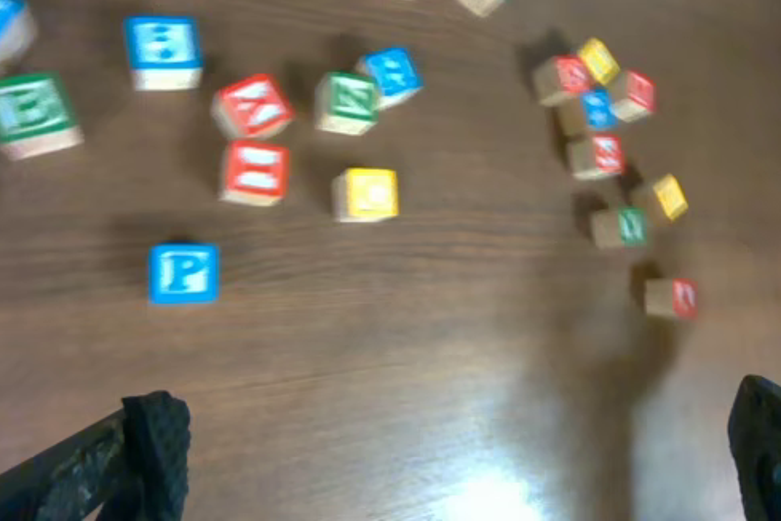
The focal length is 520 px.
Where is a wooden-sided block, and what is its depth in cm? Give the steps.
Location: (256, 162)
Edges: (222, 168), (287, 177)
Apparent size = sqrt((287 - 222)^2 + (177 - 168)^2) = 66 px
Actual size: about 3.6 cm
Depth = focal length * actual size / apparent size = 520 * 3.6 / 66 = 28.4 cm
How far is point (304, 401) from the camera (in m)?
0.32
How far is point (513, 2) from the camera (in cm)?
45.0
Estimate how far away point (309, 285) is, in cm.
33.4
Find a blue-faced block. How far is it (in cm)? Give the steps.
Location: (184, 262)
Edges: (184, 243), (184, 304)
Apparent size = 304 - 243 = 61 px
Actual size: about 3.2 cm
Depth = focal length * actual size / apparent size = 520 * 3.2 / 61 = 27.3 cm
